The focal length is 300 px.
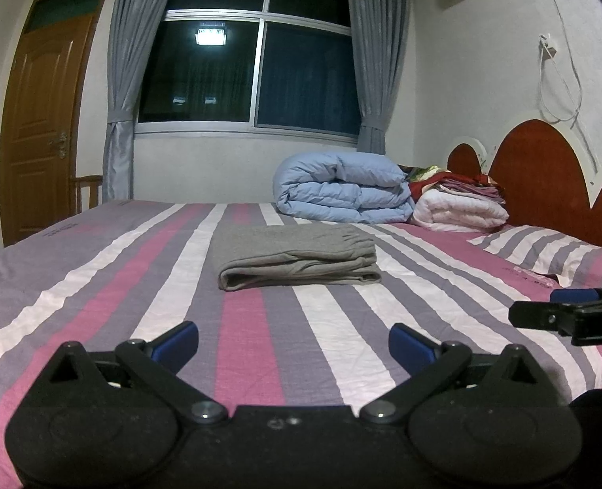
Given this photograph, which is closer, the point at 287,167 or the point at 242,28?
the point at 287,167

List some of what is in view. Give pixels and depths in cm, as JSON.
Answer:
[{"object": "bed", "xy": [103, 286], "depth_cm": 38.4}, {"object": "pants", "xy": [297, 257], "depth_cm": 45.8}]

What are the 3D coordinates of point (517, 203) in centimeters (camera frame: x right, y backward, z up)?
(102.7, -110.7, 20.7)

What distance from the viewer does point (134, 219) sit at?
0.88 m

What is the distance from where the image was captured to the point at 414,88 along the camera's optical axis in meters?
1.97

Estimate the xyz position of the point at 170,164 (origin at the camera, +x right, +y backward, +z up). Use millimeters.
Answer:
(-838, -1715, 522)

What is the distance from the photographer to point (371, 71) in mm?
1783

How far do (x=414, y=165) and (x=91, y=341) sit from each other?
227.6 centimetres

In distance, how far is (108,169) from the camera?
1.49 meters

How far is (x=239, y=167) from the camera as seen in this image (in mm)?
1834

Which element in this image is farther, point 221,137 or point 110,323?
point 221,137

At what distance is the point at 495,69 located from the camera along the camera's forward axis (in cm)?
116.7

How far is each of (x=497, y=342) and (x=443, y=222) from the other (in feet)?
2.96

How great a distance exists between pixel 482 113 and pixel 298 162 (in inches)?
46.96

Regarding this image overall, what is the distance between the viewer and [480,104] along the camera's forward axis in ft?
4.42

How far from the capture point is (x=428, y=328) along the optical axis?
0.35 meters

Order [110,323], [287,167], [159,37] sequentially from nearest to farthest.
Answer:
[110,323]
[287,167]
[159,37]

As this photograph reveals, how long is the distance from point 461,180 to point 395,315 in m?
1.00
